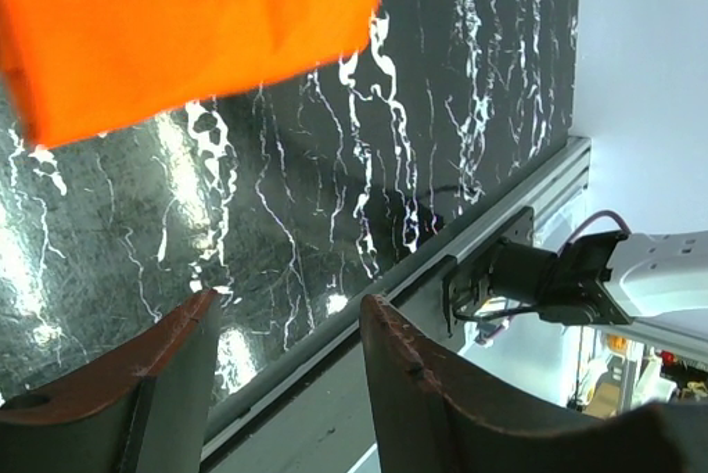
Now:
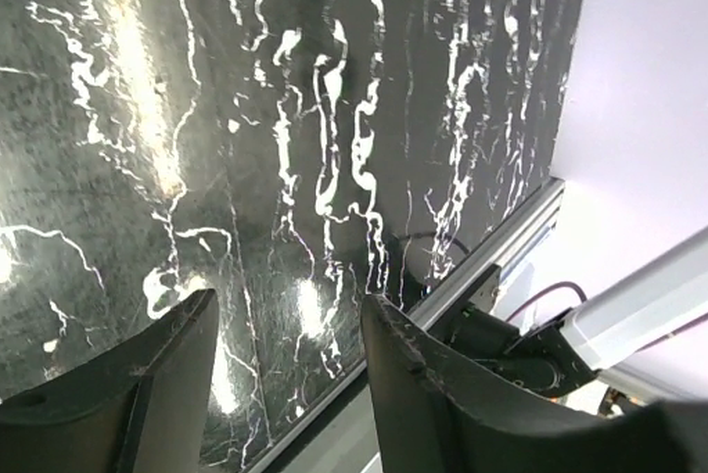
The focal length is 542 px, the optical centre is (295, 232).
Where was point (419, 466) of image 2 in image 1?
on the gripper
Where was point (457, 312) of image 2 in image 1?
[493, 243]
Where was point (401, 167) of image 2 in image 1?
[418, 61]
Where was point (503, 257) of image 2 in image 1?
[536, 202]
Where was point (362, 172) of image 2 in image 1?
[382, 54]
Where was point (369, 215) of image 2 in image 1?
[392, 103]
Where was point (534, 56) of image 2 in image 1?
out of view
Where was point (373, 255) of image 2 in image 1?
[400, 150]
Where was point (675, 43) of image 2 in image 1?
out of view
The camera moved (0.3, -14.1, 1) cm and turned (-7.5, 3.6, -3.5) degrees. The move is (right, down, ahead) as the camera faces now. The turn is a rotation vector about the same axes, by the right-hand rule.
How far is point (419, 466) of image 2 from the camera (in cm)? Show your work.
Same point in image 1: it moves with the camera, so can't triangulate
Depth by eye ≈ 8.3 cm
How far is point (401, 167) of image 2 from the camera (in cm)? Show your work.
Same point in image 1: (418, 61)
Lens distortion: small
Corrected for the turn = (418, 61) rotated by (7.5, -3.6, 3.5) degrees = (401, -11)
Disparity in y = -11 − 167 = -178 px
Pixels from centre = -11 − 232 = -243 px
Depth = (focal length × move down − pixels from centre × move ahead) / disparity = (542 × (-14.1) − (-243) × 1) / (-178) = (-7642.2 − (-243)) / (-178) = -7399.2 / (-178) = 41.6 cm
